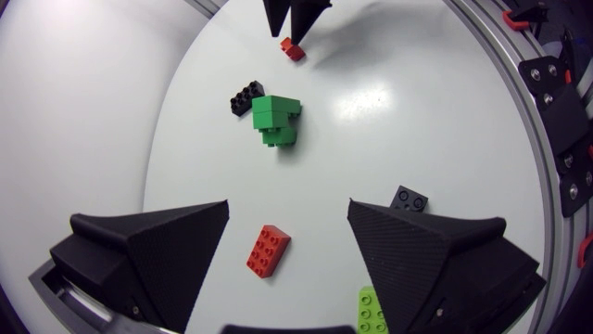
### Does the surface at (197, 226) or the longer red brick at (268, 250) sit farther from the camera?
the longer red brick at (268, 250)

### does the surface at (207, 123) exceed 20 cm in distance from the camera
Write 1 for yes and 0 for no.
1

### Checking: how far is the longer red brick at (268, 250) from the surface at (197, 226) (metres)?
0.175 m

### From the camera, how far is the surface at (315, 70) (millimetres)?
299 mm

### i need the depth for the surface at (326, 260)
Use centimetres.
20.7 cm

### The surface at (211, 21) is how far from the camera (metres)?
0.706 m

